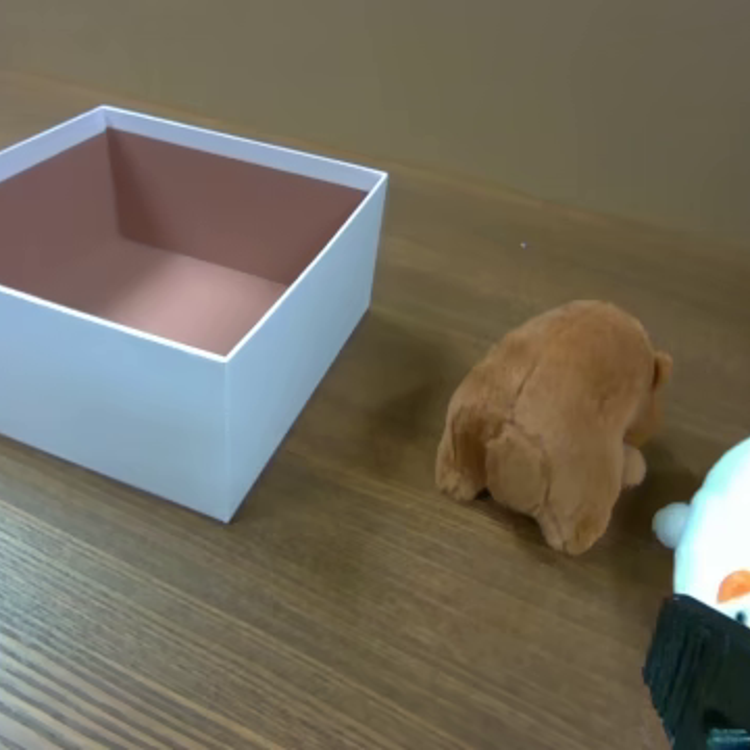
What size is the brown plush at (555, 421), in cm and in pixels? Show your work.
Actual span ≈ 9.9 cm
Edge pixels: (511, 509), (614, 304)
Span in pixels = √((614 − 511)² + (509 − 304)²) = 229 px
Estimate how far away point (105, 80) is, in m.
0.710
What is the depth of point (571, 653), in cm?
26.2
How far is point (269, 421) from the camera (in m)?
0.303
